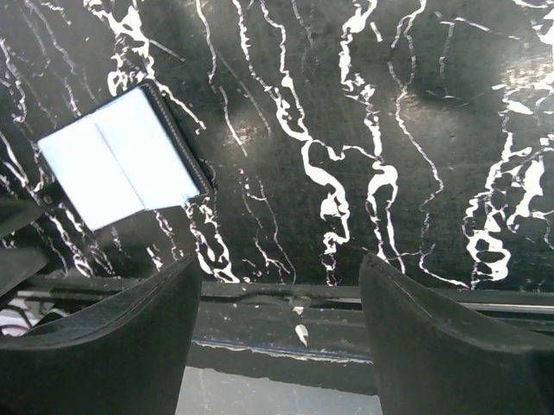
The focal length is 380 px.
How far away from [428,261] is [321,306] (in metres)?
0.11

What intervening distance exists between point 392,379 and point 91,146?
1.054ft

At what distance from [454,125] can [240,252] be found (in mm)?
210

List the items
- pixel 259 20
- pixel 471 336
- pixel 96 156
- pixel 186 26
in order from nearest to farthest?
1. pixel 471 336
2. pixel 259 20
3. pixel 186 26
4. pixel 96 156

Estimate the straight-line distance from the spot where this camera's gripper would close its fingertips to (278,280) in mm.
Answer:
209

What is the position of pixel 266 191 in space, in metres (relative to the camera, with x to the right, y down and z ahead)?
(-0.009, -0.013, 0.302)

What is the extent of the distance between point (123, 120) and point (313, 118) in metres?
0.16

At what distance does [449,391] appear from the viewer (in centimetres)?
6.8

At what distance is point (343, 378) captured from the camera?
388mm

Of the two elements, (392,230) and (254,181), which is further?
(254,181)

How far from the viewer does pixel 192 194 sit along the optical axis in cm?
31.9

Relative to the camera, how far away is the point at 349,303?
13.10 inches

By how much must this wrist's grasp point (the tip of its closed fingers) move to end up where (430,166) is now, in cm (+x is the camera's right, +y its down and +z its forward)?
(9.8, -4.7, 9.1)

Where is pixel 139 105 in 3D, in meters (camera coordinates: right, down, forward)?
(-0.106, -0.079, 0.293)

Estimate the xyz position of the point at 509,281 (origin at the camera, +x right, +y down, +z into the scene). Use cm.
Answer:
(16.5, 5.3, 26.1)

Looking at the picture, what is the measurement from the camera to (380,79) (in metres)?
0.23

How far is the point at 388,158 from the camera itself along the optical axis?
249 millimetres

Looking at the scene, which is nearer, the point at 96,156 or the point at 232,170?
the point at 232,170

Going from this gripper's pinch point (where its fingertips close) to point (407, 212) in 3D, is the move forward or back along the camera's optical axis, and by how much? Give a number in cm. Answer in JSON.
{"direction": "forward", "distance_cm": 11.5}

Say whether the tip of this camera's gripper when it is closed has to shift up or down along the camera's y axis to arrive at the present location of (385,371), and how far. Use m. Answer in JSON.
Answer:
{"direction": "down", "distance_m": 0.028}

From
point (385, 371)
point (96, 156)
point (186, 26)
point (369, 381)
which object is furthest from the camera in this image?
point (369, 381)

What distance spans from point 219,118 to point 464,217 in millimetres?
188

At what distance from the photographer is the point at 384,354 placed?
0.11 metres

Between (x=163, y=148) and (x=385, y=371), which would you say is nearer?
(x=385, y=371)

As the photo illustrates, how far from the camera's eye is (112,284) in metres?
0.47

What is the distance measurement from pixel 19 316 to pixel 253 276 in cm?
46.8

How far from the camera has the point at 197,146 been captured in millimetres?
305
